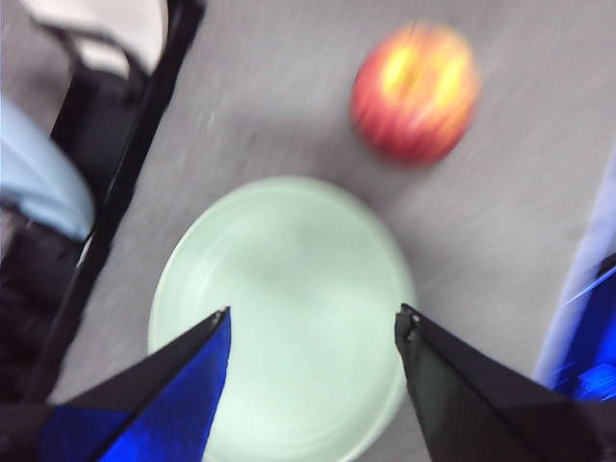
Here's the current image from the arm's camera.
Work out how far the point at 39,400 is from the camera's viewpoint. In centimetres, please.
Its depth is about 40 cm.
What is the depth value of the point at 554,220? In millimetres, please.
Its depth is about 262 mm.
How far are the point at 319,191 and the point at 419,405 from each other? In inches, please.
I'd say 9 in.
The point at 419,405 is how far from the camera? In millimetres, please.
Its depth is about 114 mm.
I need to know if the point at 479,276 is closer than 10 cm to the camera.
No
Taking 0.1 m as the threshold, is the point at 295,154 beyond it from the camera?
Yes
